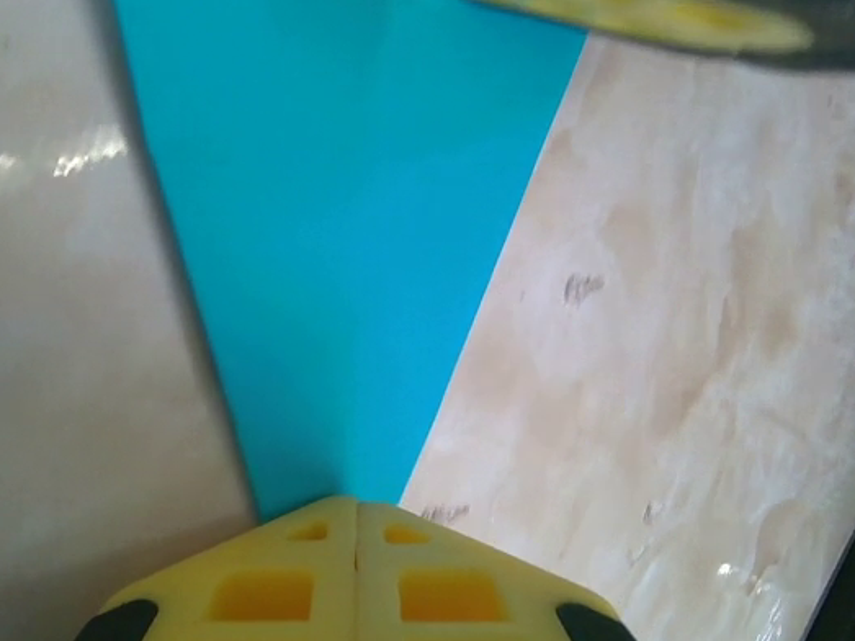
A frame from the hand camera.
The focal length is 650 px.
The hand-frame displacement from the fingertips to the creased teal-blue paper sheet at <347, 121> is 0.2 cm to the left, 5.5 cm up and 2.0 cm forward.
